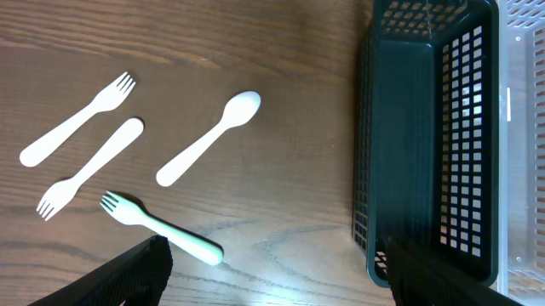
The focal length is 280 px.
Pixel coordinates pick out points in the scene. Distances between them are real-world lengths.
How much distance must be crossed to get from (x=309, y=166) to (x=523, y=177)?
280 mm

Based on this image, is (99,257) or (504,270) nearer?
(504,270)

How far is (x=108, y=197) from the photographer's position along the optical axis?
325 mm

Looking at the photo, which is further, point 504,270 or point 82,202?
point 82,202

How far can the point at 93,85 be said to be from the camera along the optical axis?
33.2 centimetres

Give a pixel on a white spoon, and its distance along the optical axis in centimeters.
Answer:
(209, 138), 33.7 centimeters

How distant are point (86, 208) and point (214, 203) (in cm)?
15.1

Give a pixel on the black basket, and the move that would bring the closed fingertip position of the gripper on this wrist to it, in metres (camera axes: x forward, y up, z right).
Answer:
(426, 145), offset (0.255, 0.043, 0.194)

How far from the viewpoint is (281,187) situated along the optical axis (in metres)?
0.34

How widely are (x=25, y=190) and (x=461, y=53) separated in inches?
20.97

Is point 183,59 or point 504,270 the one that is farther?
point 183,59

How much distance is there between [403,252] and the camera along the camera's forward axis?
8.2 cm

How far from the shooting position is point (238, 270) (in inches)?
13.09

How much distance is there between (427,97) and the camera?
1.159ft

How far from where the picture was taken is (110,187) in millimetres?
328

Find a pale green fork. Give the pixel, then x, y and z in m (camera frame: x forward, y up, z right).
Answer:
[162, 229], at (0.326, -0.090, -0.133)

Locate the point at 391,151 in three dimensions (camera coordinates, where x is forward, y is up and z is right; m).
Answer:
(0.348, 0.002, 0.147)

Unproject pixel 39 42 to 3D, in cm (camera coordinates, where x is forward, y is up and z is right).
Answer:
(33.1, 13.5, -28.4)

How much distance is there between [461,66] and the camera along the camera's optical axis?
0.31m
